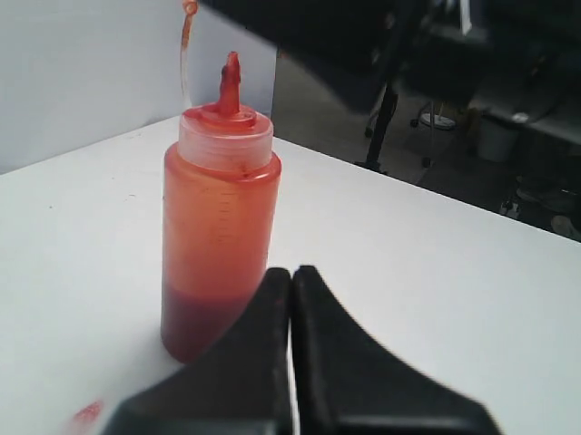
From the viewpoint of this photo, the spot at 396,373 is 7 cm away.
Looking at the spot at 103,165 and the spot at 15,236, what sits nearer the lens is the spot at 15,236.
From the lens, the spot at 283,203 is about 52 cm away.
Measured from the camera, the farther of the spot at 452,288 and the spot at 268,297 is the spot at 452,288.
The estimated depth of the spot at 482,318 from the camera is 40 cm.
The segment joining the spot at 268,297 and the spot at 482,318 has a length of 35 cm.
